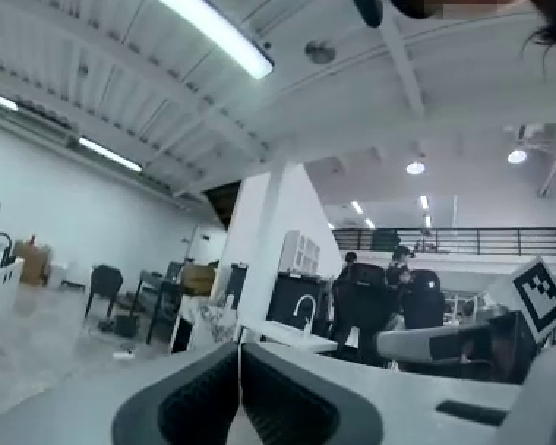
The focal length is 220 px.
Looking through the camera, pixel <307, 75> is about 6 feet away.
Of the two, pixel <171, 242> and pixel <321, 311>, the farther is pixel <171, 242>.
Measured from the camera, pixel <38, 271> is 8 feet away.
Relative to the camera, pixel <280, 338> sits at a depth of 5 feet.
